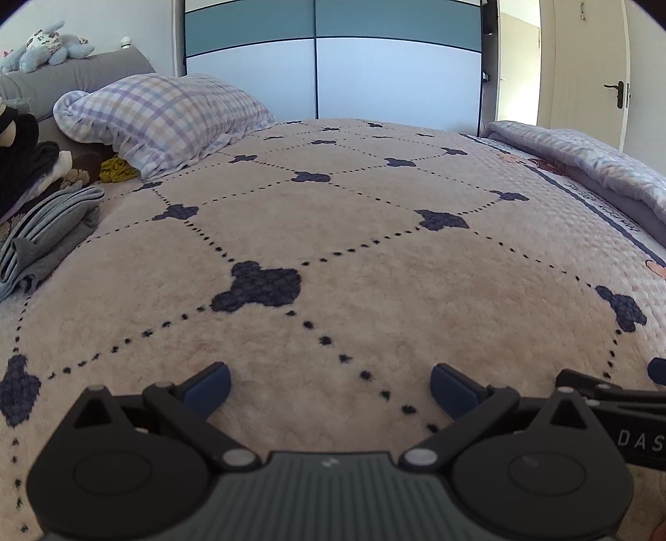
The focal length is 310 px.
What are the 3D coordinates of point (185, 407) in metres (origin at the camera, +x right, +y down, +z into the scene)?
(-0.042, 0.033, 0.079)

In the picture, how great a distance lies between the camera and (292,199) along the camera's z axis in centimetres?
36.1

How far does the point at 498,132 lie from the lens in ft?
3.100

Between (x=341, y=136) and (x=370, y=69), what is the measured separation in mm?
864

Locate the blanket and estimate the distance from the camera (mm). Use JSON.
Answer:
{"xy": [354, 258], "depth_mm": 239}

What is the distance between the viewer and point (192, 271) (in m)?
0.232

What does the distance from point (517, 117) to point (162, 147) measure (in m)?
2.986

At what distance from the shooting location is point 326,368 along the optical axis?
5.88 inches

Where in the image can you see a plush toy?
[50,46]

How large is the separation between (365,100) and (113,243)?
1.487 meters

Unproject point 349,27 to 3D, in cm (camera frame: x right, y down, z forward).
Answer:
(9.6, -132.7, 113.0)

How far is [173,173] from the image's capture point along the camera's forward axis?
545mm

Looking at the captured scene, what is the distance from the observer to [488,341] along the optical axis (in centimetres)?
16.6

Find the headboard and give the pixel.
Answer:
(83, 75)

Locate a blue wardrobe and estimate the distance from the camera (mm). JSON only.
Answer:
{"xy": [333, 63], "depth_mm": 1257}

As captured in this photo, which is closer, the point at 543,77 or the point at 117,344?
the point at 117,344

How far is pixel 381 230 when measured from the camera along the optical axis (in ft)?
0.931

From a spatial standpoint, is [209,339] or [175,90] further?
[175,90]

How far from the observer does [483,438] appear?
6.9 cm

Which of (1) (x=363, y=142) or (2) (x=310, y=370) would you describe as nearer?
(2) (x=310, y=370)

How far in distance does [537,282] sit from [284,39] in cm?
166.1

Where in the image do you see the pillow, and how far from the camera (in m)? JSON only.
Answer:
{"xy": [167, 121], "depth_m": 0.527}
